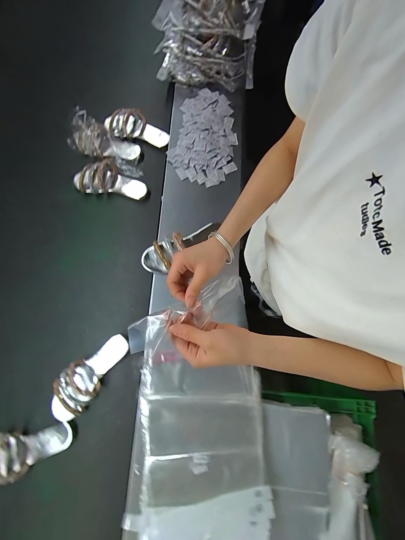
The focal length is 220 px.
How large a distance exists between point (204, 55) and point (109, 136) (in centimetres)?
39.0

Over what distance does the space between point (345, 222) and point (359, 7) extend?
168mm

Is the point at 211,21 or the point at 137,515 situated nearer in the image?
the point at 137,515

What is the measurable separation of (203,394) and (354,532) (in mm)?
435

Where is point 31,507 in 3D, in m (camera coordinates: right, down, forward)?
(-0.419, 0.584, 0.542)

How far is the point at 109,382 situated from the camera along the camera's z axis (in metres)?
0.581

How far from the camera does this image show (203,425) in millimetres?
514

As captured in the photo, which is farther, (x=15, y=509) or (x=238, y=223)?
(x=15, y=509)

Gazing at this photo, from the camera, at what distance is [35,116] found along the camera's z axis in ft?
3.421

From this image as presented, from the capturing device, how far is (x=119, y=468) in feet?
1.690

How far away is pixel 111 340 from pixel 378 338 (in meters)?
0.572

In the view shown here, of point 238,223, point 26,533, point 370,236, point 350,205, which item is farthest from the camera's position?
point 26,533

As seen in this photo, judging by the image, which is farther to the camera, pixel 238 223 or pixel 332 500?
pixel 332 500

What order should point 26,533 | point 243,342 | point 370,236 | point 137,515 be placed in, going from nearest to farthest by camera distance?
point 370,236 < point 243,342 < point 137,515 < point 26,533

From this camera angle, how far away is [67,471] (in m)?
0.532

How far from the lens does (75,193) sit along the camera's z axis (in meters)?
0.703

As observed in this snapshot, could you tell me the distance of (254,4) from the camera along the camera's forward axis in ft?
2.029

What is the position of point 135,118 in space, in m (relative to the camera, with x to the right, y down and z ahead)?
(-0.233, -0.524, 0.761)

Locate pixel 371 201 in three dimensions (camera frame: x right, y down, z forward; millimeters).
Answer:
(158, -64, 205)

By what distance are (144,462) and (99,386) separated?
20.1 centimetres

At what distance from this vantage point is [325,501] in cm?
50.6

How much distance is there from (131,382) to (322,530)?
54.5cm

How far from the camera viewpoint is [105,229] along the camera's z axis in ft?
2.381
